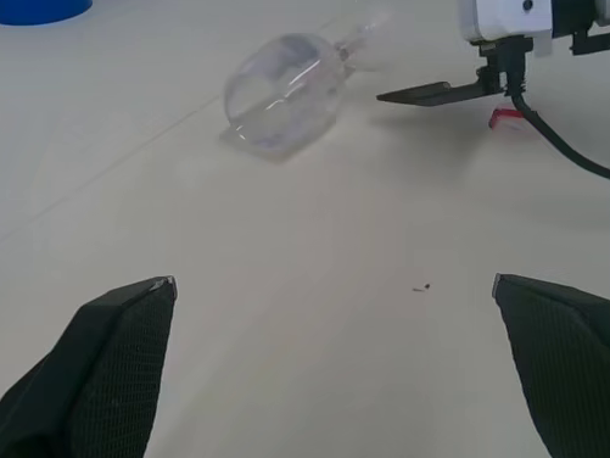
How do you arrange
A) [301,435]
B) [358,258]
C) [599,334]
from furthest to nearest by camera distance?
[358,258]
[301,435]
[599,334]

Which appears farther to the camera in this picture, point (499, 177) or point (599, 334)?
point (499, 177)

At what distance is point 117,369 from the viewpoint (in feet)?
0.232

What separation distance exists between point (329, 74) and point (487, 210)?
6.43 inches

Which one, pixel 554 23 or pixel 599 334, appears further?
pixel 554 23

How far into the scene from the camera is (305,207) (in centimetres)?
30.6

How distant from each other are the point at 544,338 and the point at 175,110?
1.188 feet

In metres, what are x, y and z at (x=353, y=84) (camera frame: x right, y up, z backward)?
(0.042, 0.123, -0.419)

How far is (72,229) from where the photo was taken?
0.289 metres

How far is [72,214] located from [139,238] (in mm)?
51

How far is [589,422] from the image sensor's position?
0.070m

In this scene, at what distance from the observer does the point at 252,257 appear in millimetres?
273

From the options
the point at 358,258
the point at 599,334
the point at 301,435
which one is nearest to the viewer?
the point at 599,334

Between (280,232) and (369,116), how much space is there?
5.73 inches

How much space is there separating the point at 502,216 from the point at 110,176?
10.15 inches

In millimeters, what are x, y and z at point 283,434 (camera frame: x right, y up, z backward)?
(-9, -85, -195)

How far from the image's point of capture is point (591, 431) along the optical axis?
70mm

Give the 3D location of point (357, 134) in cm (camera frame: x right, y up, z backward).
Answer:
(3.9, 7.0, -36.5)

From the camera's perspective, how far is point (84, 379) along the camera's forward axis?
0.203 ft

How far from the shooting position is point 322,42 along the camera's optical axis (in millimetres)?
371

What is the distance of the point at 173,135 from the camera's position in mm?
367

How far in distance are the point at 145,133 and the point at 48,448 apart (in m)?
0.342

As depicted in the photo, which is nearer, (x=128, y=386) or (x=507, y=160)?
(x=128, y=386)
